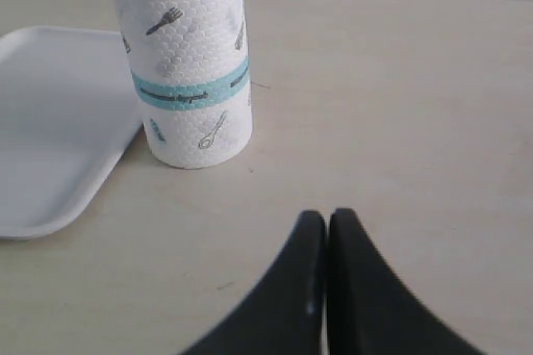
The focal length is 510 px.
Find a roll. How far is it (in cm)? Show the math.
Pixel: (182, 27)
Edge pixels: (119, 27), (245, 16)
Size in the image = √((245 − 119)² + (27 − 16)²) = 126 px
Actual size ≈ 7.9 cm
Depth = focal length × actual size ÷ size in the image = 510 × 7.9 ÷ 126 = 32.0 cm
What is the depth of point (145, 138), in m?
0.414
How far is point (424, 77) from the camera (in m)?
0.497
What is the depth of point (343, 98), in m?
0.465
